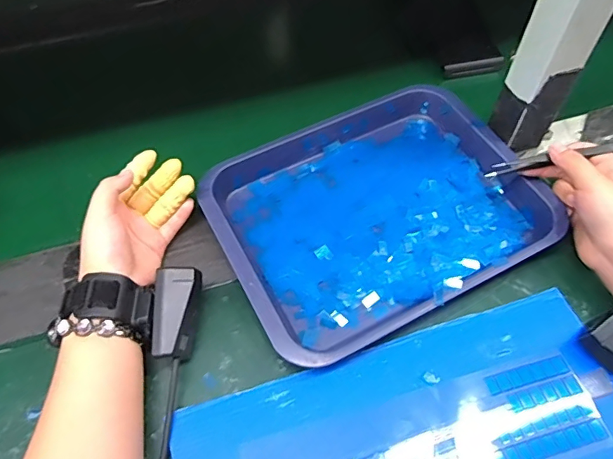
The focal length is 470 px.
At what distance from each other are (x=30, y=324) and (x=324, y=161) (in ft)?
1.00

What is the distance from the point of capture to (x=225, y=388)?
0.37 meters

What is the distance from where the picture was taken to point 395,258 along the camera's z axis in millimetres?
421

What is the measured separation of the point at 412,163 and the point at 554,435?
265mm

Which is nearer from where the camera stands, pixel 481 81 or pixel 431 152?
pixel 431 152

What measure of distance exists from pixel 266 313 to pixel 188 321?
2.40 inches

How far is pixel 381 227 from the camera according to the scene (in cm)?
43.7

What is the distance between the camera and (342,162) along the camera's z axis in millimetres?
480

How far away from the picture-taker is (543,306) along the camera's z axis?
0.39 m

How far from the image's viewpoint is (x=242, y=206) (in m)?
0.46

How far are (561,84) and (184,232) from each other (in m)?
0.36

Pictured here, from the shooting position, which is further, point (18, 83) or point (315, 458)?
point (18, 83)

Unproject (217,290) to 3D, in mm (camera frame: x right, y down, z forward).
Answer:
(-77, 53, 413)

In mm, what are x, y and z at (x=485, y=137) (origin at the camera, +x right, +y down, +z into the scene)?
(177, -91, 470)

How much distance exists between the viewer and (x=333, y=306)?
398 millimetres

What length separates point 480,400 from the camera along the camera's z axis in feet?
1.16

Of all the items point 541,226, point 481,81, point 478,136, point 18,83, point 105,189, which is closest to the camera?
point 105,189

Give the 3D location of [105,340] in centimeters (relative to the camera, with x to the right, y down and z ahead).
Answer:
(-14.3, 7.9, 33.7)

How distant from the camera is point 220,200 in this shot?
432 mm

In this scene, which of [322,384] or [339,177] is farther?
[339,177]

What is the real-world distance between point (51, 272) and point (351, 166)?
0.30m

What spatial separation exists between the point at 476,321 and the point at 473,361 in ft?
0.11

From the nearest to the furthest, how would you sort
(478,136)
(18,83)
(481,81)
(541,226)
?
(541,226), (478,136), (481,81), (18,83)
